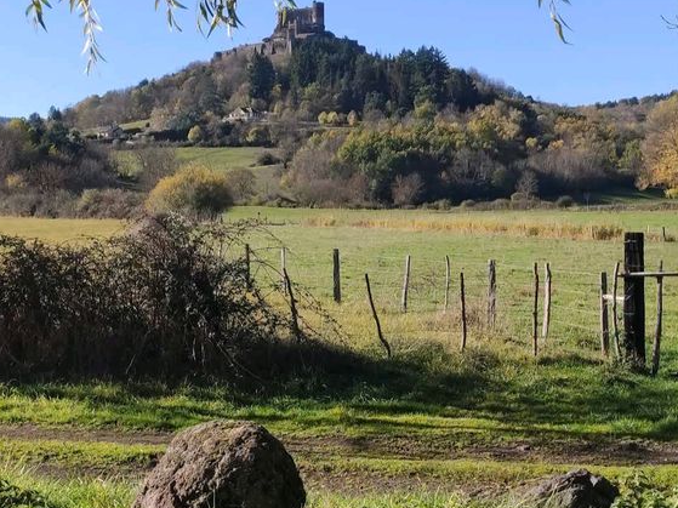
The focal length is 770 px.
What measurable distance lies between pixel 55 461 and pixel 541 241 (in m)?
36.9

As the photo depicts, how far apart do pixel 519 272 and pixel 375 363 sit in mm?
18343

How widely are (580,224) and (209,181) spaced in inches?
1321

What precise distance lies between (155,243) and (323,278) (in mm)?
14745

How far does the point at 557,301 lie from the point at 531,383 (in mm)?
10391

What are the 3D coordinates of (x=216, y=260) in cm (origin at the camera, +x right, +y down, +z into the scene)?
(-195, 10, 1228)

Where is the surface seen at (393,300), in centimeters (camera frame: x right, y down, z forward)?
(146, 124, 2072)

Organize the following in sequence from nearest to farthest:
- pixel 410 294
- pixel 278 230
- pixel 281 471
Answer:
pixel 281 471
pixel 410 294
pixel 278 230

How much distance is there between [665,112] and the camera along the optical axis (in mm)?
73695

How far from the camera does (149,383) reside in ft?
36.7

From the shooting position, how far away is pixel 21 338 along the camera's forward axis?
11947 millimetres

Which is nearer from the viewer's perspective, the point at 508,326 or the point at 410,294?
the point at 508,326

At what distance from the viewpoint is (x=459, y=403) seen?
1088cm

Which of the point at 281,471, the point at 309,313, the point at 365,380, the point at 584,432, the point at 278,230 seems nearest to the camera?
the point at 281,471

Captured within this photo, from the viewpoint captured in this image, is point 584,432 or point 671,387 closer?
point 584,432

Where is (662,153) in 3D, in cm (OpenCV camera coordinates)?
(2877, -895, 6883)

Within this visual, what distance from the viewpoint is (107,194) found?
66.9 metres

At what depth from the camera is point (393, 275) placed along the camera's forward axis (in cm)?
2708

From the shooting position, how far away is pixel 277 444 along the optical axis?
4971 mm

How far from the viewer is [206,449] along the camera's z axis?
4.84m

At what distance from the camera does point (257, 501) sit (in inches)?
184

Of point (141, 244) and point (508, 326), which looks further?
point (508, 326)

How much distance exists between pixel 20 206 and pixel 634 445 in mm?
63844
